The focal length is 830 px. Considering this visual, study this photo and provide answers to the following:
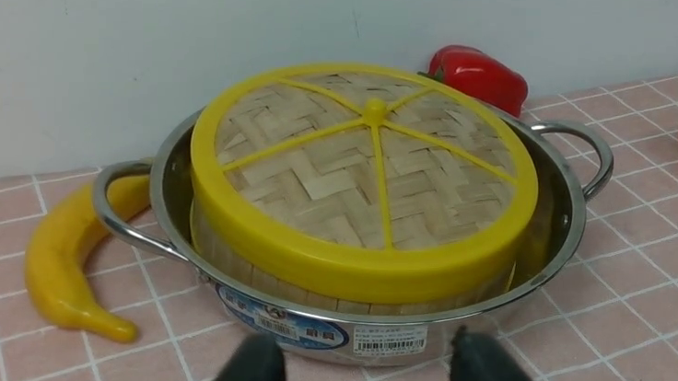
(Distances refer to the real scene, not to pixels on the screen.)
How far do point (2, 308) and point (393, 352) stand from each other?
24.3 cm

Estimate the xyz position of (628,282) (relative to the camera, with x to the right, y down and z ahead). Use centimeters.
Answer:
(20.1, 6.4, 57.6)

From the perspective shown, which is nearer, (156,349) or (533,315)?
(156,349)

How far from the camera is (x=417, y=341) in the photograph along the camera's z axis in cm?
44.9

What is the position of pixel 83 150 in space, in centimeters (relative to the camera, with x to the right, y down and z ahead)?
(-19.6, -3.1, 64.4)

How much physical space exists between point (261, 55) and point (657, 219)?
335mm

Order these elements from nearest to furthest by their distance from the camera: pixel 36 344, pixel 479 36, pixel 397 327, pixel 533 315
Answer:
pixel 397 327 < pixel 36 344 < pixel 533 315 < pixel 479 36

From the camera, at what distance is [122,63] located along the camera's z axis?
612 mm

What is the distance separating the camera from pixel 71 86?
0.608 m

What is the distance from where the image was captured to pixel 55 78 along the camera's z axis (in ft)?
1.969

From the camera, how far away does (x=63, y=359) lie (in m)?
0.482

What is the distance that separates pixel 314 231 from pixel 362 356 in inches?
2.95

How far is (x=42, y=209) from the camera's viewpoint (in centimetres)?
59.8

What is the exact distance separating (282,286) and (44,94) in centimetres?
26.2

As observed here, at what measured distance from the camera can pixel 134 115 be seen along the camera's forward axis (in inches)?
25.31

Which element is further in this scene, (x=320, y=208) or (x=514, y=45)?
(x=514, y=45)

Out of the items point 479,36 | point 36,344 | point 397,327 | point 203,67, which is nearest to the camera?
point 397,327

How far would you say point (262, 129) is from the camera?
1.655 ft

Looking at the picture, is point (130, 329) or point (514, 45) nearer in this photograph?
point (130, 329)

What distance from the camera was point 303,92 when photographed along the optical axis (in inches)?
21.22

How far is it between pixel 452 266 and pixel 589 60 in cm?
43.5

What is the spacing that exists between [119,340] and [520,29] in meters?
0.452

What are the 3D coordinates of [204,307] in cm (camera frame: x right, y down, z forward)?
(-8.5, 7.4, 52.7)
